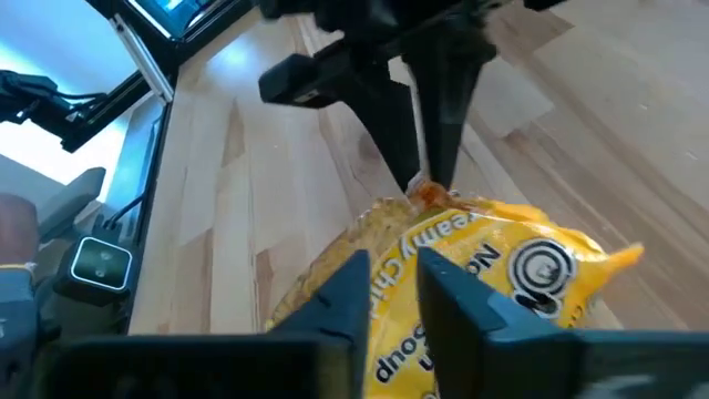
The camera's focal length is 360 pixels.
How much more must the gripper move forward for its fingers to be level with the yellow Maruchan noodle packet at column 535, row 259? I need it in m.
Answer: 0.024 m
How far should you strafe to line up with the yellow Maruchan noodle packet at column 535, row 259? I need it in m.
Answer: right 0.055 m
